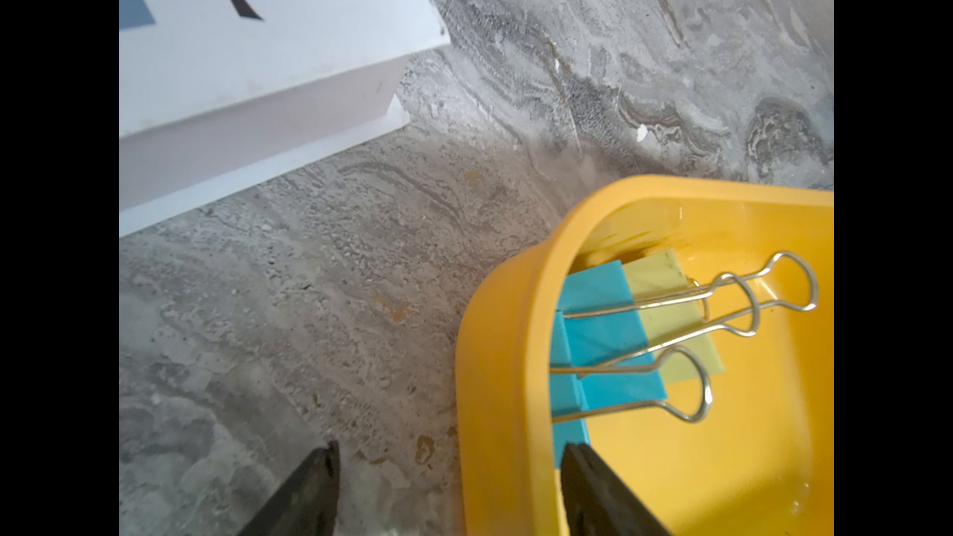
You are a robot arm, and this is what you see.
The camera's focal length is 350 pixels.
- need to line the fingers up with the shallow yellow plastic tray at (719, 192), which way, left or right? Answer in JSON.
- {"estimate": "right"}
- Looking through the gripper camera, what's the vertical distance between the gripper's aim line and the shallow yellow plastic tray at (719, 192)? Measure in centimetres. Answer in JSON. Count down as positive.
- {"down_cm": -5.8}
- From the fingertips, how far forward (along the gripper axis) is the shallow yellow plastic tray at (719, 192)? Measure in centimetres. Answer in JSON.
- {"estimate_cm": 3.3}
